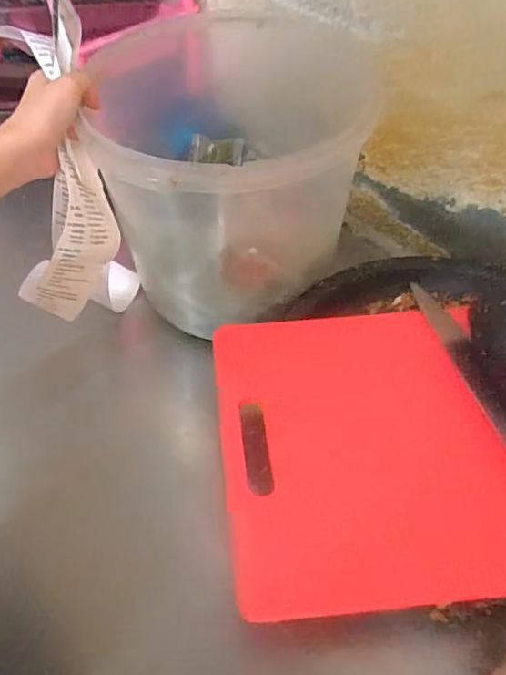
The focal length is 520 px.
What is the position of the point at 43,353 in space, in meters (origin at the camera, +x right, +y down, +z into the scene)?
(-0.256, 0.020, 0.619)

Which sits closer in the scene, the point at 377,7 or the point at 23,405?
the point at 377,7

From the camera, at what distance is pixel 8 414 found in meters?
0.619

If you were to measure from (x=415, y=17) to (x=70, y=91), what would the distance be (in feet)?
1.032

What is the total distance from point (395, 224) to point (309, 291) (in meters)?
0.163

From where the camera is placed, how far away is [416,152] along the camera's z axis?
1.807 ft

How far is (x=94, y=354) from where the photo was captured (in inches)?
24.02

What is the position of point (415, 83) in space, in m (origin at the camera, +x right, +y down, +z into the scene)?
(0.157, -0.247, 0.510)

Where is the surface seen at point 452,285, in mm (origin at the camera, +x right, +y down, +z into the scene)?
(205, -54, 541)

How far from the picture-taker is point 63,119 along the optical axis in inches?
15.50

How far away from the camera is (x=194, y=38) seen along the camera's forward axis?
563 millimetres

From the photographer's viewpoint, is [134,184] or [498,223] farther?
[498,223]

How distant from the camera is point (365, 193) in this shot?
25.08 inches

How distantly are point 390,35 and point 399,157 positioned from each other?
0.389 feet

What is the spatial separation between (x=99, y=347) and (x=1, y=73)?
45.2cm

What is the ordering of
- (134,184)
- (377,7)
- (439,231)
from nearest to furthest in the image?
(134,184) < (377,7) < (439,231)

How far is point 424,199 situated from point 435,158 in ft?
0.161

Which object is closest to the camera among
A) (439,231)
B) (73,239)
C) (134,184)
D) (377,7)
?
(134,184)

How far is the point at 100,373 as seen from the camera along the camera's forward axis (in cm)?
61.5

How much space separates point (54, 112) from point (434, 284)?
39.1cm

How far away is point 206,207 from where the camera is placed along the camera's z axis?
391 millimetres

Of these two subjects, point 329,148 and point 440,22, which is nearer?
point 329,148

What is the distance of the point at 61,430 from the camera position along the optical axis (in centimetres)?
61.4
